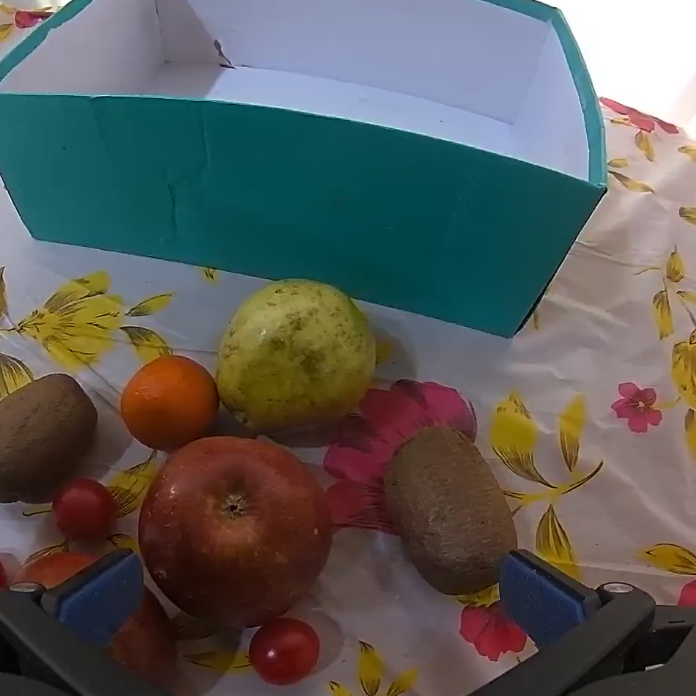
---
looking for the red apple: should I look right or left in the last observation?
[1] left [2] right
[1]
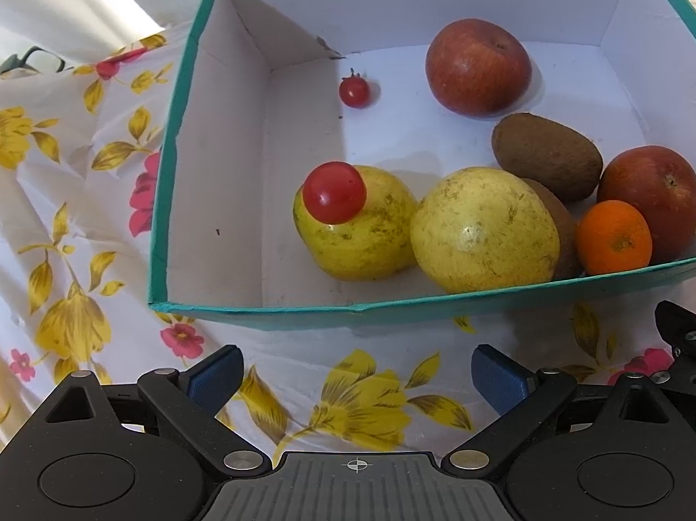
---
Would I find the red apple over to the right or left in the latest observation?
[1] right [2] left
[1]
